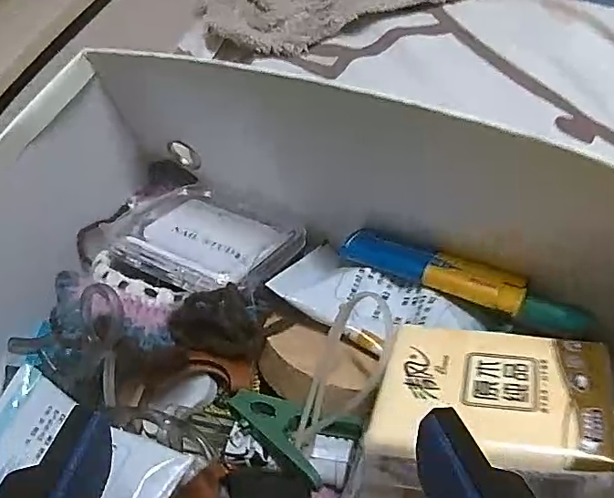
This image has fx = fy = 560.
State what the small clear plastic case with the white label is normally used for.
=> It is normally used to store small items and keep them together.
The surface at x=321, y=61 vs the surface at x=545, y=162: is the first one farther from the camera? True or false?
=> True.
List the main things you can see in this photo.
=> There is a white box holding a tissue pack, a clear plastic case, a blue, yellow and green tube-shaped item, white packets, a green plastic piece, a round tan object, clear tubing or bands and some fuzzy hair-tie-like items, with patterned fabric behind it.
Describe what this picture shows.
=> A white open box filled with a jumble of small household items is seen from above, with dark gripper tips at the bottom edge and patterned fabric in the background.
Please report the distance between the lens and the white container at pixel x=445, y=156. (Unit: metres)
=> 0.188 m.
